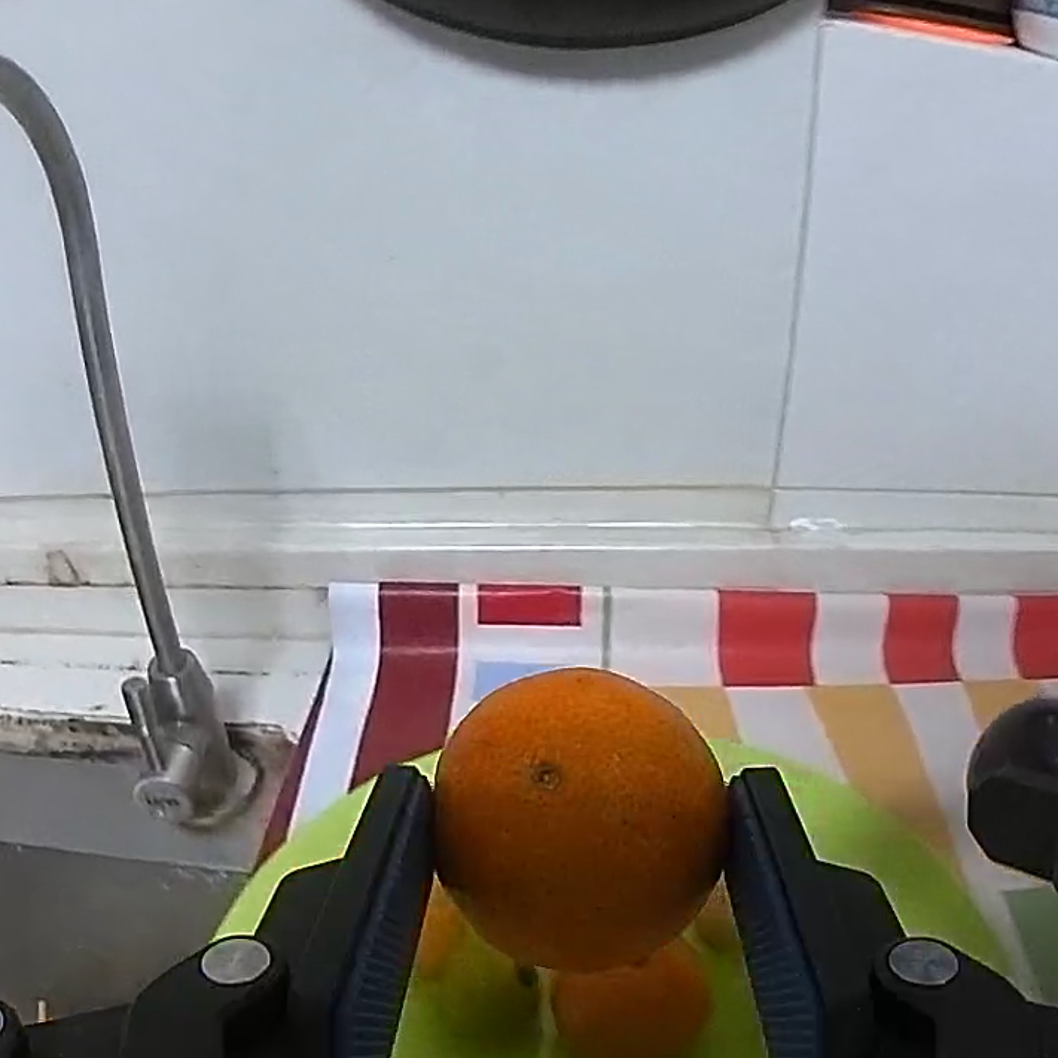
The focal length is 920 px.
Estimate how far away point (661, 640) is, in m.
0.366
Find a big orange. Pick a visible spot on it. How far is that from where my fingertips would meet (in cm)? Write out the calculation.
Where the fingertips would meet: pixel (576, 797), depth ≈ 13.1 cm
Big orange: pixel (584, 799), depth ≈ 10.6 cm
Ahead = object depth − fingertip depth = 10.6 − 13.1 = -2.5 cm
Right of the fingertips ≈ 0.1 cm
Down from the fingertips ≈ -0.6 cm
Distance = √(ahead² + right² + down²) = √((-2.5)² + 0.1² + (-0.6)²) = 2.6 cm
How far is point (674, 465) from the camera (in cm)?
36.0
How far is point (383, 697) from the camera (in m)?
0.346
